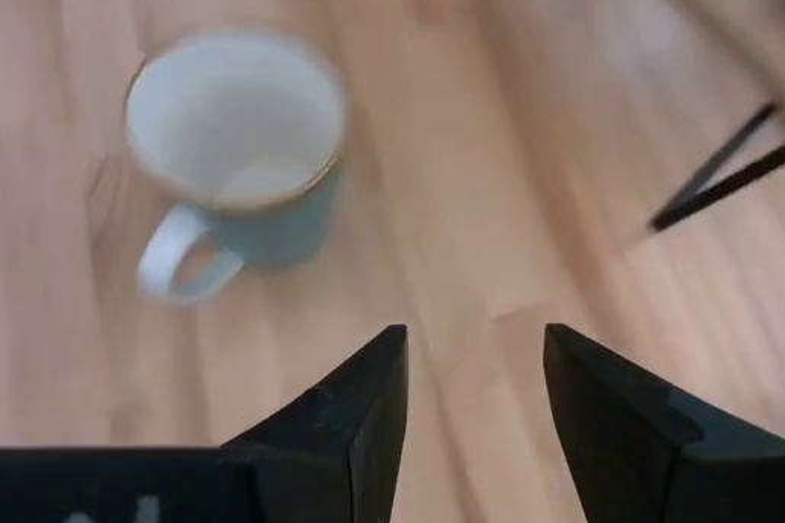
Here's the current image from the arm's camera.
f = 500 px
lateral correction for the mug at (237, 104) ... left
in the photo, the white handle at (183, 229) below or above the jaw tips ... above
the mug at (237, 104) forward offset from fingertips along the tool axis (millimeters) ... 156
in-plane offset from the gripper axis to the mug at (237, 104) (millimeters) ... 108 left, 42 up
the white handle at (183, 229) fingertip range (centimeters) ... 16.1
